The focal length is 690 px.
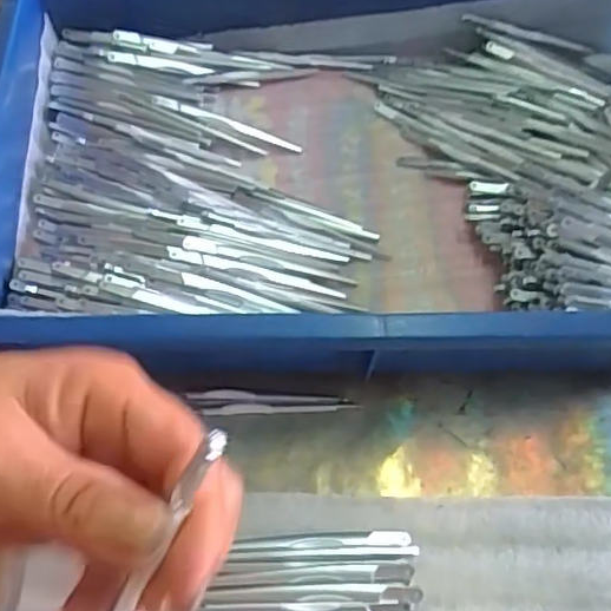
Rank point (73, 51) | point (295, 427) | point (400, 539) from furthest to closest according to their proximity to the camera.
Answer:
1. point (73, 51)
2. point (295, 427)
3. point (400, 539)

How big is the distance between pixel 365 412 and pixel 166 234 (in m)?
0.152

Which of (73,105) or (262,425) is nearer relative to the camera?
(262,425)

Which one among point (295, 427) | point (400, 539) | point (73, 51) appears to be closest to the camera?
point (400, 539)

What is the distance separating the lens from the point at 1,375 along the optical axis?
7.94 inches

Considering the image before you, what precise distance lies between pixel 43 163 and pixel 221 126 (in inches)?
4.59

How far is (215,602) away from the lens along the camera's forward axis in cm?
31.5

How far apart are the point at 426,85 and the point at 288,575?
1.098 ft

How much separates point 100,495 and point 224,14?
0.391 meters

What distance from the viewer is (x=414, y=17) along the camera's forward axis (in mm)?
487

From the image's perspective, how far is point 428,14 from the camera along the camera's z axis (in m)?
0.485

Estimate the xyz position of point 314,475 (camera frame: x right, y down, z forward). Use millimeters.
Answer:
(4, 88, 355)

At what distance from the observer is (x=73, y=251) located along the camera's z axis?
0.392 meters

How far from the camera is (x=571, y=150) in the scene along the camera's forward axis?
17.31 inches

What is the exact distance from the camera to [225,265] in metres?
0.394

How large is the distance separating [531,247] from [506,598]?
182 mm

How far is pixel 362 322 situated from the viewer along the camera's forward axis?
1.040ft

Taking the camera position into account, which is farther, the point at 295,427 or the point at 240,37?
the point at 240,37

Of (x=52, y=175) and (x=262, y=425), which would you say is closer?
(x=262, y=425)

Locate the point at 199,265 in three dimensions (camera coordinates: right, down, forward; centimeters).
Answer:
(-6.0, -2.2, 38.9)

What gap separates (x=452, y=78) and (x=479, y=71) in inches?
0.78

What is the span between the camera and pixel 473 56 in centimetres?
49.7

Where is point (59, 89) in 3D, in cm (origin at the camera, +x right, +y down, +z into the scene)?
(-16.5, -14.4, 46.0)
